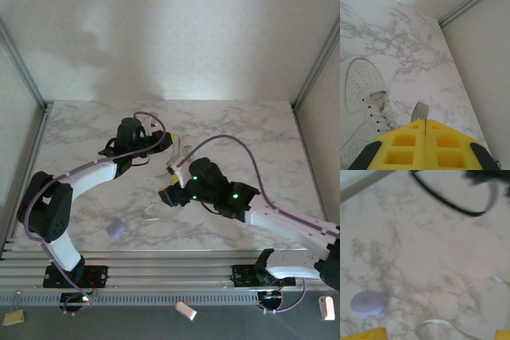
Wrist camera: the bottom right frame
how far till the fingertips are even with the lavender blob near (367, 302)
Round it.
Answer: around 8 in
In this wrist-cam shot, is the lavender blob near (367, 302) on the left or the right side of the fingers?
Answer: left
